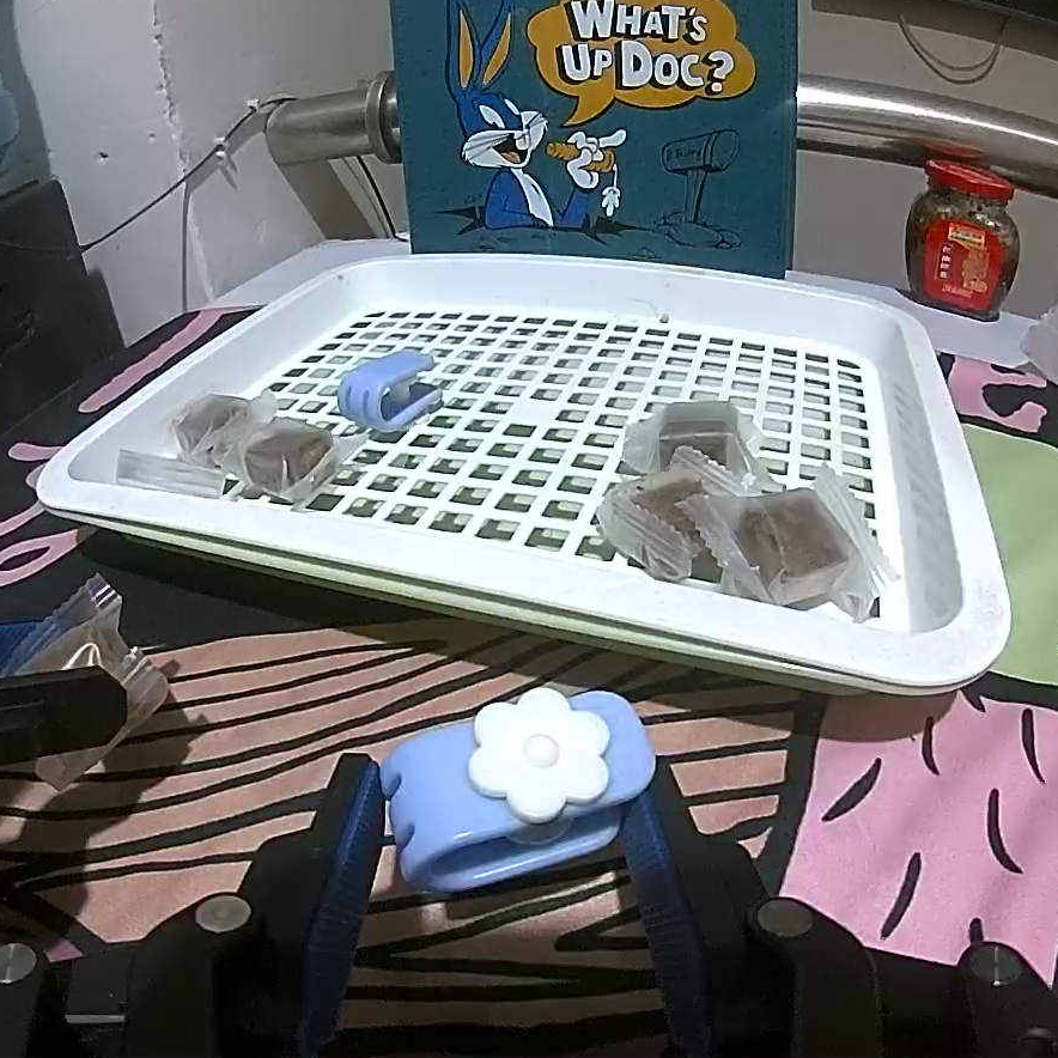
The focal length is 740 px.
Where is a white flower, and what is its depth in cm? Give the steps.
Location: (541, 752)
Opposite edges: (475, 718), (602, 792)
Size in the image = √((602 - 475)² + (792 - 718)²) = 147 px
Real size ≈ 2.2 cm
Depth = focal length · real size / size in the image = 740 · 2.2 / 147 = 11.1 cm
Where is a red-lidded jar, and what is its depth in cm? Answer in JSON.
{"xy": [960, 232], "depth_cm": 36.5}
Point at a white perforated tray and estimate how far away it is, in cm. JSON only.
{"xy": [475, 509], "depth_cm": 23.3}
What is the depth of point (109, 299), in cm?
55.3
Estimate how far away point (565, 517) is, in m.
0.226
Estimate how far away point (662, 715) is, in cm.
18.0
